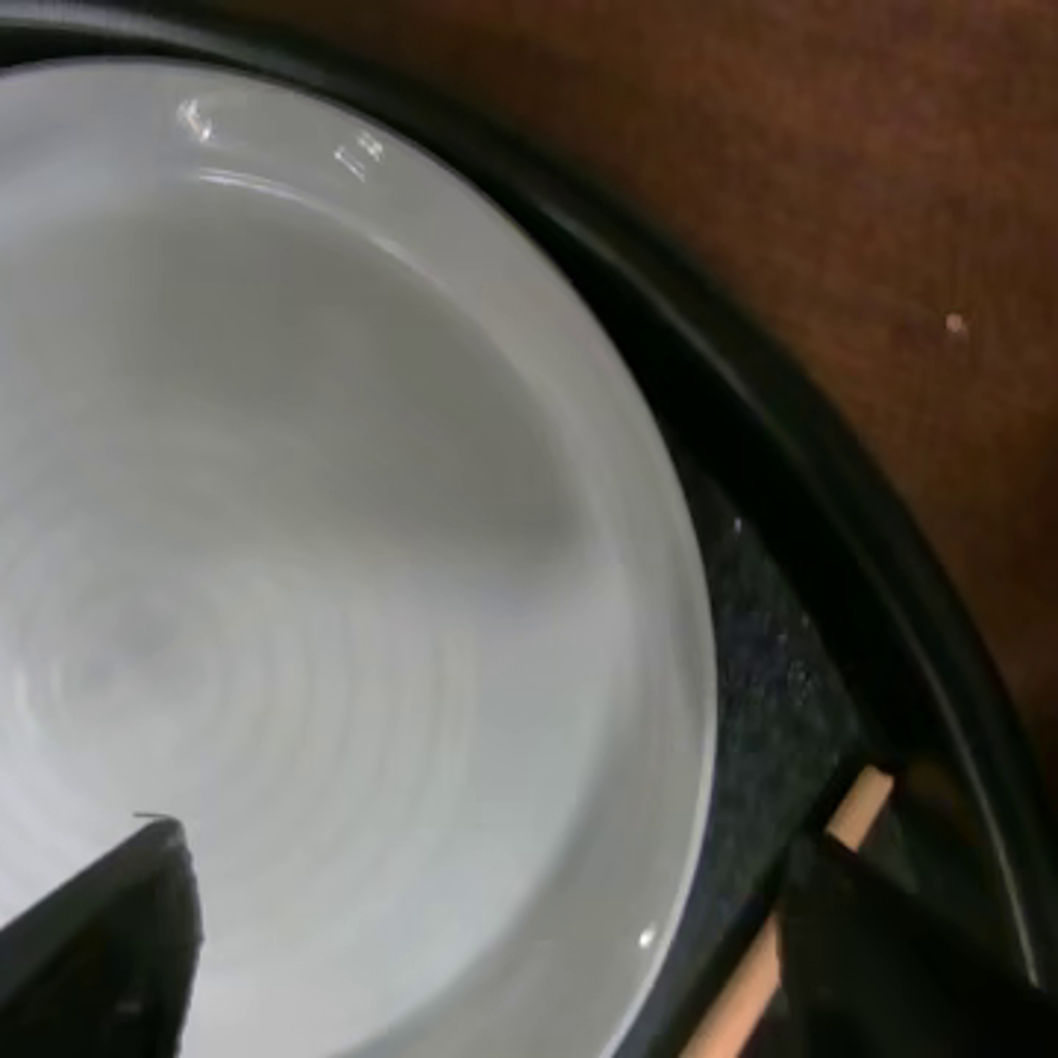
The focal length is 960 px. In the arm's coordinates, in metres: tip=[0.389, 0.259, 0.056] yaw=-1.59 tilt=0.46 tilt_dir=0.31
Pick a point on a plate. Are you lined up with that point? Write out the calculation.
Plate: pixel (139, 501)
Spot straight below the gripper: (531, 750)
Gap right in the image ≈ -0.068 m
Gap up in the image ≈ 0.040 m
Image right, in the arm's axes = (cos(yaw), sin(yaw)) = (cos(-1.59), sin(-1.59)) = (-0.019, -1.000)
Image up, in the arm's axes = (-sin(yaw), cos(yaw)) = (1.000, -0.019)
Move = gap right · image right + gap up · image up = -0.068 · (-0.019, -1.000) + 0.040 · (1.000, -0.019) = (0.041, 0.067) m
Goal = tip + move = (0.389, 0.259) + (0.041, 0.067) = (0.430, 0.326) m
Distance to move = √(0.041² + 0.067²) = 0.079 m
Lined up (within 0.02 m)? 0.079 ≥ 0.02, so no
